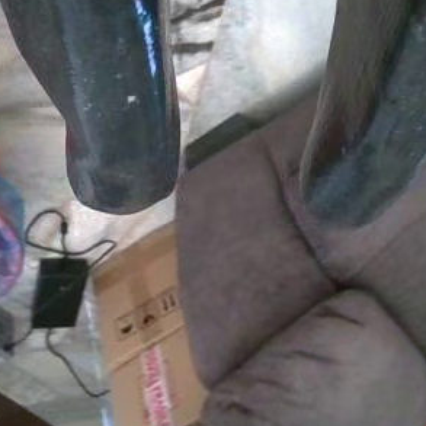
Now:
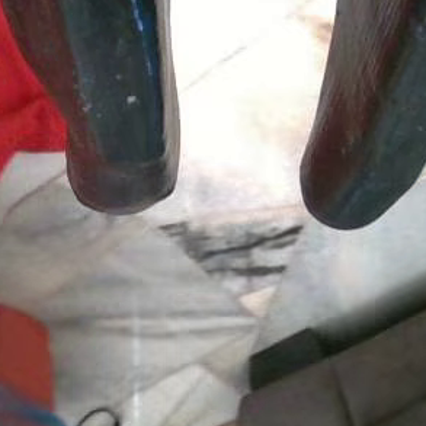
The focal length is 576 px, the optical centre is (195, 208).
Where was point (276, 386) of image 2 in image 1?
[210, 160]
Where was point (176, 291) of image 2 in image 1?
hidden
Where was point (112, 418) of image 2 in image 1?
[59, 218]
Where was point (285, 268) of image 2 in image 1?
[213, 44]
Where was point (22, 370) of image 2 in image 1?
out of view
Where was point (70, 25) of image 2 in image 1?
on the gripper
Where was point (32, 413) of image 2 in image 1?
out of view
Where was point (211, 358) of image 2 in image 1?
hidden
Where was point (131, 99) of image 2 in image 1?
on the gripper
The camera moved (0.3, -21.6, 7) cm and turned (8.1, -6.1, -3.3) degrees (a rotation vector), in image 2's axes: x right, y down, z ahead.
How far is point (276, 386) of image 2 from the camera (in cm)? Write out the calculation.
Match in image 1: (210, 160)
Lens distortion: small
Without the rotation = (210, 160) rotated by (-8.1, 6.1, 3.3) degrees = (272, 244)
Parallax in y = 244 - 386 = -142 px
Pixels from centre = 244 - 208 = 36 px
Depth = (focal length · move down - pixels from centre · move ahead) / parallax = (576 · (-21.6) - 36 · 7) / (-142) = (-12441.6 - 252) / (-142) = -12693.6 / (-142) = 89.4 cm
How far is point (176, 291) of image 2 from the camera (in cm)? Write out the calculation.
Match in image 1: hidden, so can't triangulate
Depth ≈ 87.2 cm
